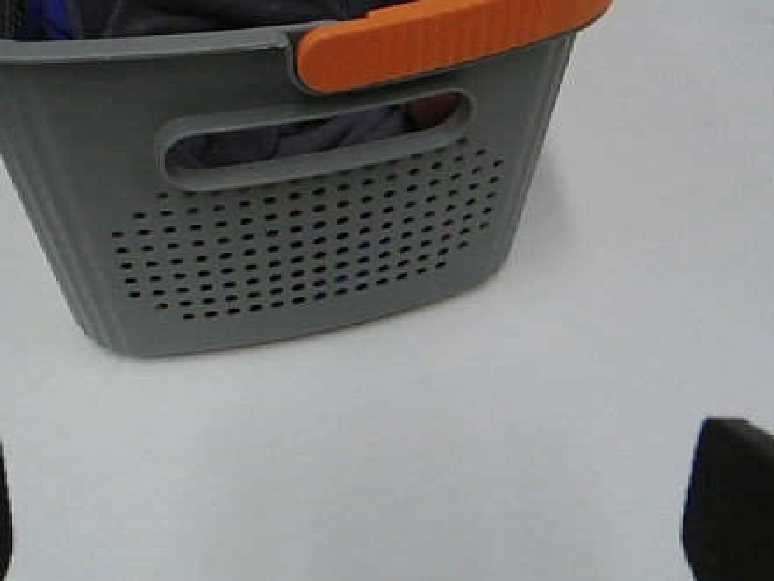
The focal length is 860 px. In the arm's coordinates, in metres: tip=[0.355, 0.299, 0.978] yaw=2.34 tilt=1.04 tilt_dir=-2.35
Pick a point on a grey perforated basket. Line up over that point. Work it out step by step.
Grey perforated basket: at (318, 243)
Spot straight below the gripper: below the image
Gap right in the image ≈ -0.014 m
Gap up in the image ≈ 0.187 m
Image right, in the arm's axes = (cos(yaw), sin(yaw)) = (cos(2.34), sin(2.34)) = (-0.696, 0.718)
Image up, in the arm's axes = (-sin(yaw), cos(yaw)) = (-0.718, -0.696)
Move = gap right × image right + gap up × image up = -0.014 × (-0.696, 0.718) + 0.187 × (-0.718, -0.696) = (-0.125, -0.140) m
Goal = tip + move = (0.355, 0.299) + (-0.125, -0.140) = (0.230, 0.159) m
Distance to move = √((-0.125)² + (-0.140)²) = 0.188 m
Lined up before the move (within 0.02 m)? 0.188 ≥ 0.02, so no
